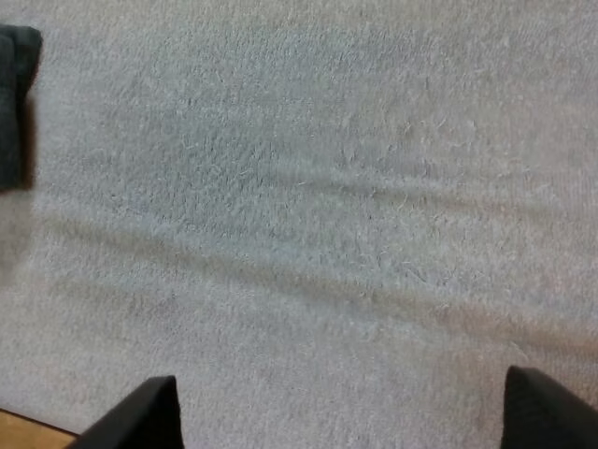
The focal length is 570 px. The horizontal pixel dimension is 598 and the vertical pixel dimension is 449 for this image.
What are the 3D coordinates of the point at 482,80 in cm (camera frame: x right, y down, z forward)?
(9.1, -7.9, 29.5)

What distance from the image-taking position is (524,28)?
29.3 centimetres

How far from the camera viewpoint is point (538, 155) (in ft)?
0.922

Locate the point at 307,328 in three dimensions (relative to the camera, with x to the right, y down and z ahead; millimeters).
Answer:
(1, 51, 304)

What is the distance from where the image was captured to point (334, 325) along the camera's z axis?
0.299 metres

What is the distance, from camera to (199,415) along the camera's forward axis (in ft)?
1.042

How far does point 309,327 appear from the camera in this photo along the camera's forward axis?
0.997ft

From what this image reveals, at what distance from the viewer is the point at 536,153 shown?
11.08 inches

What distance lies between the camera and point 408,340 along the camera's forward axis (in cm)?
28.6

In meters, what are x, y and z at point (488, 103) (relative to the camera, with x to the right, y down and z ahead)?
(0.093, -0.066, 0.292)

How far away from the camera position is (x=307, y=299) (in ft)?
1.005

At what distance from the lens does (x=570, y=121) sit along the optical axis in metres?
0.280
